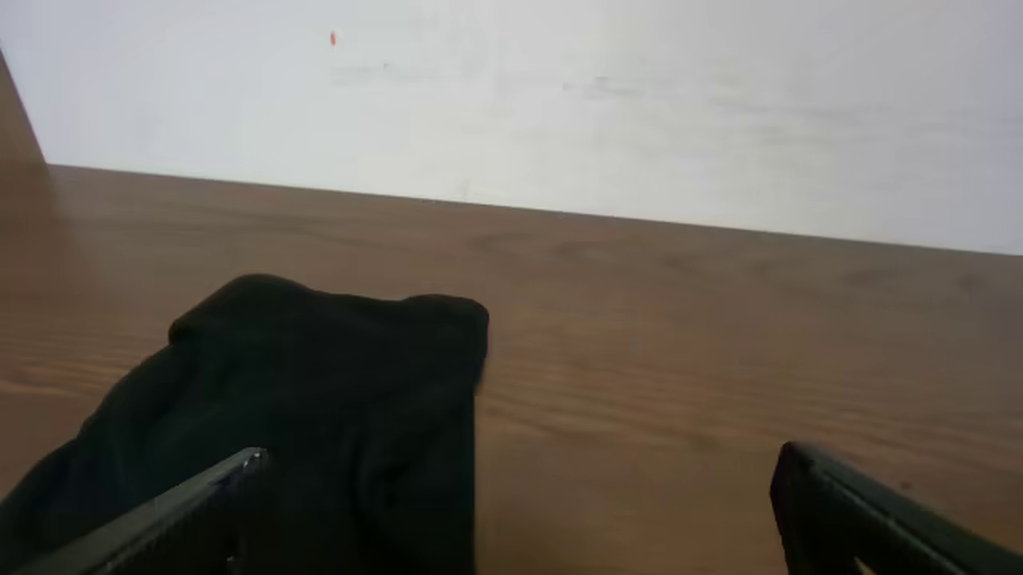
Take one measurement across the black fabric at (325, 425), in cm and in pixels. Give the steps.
Physical size ≈ 19.7 cm
Opposite edges: (84, 423), (473, 427)
Size in the image = √((473 - 84)² + (427 - 423)²) = 389 px
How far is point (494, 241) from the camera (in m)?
0.537
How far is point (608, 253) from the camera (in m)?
0.537
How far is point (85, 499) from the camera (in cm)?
22.7
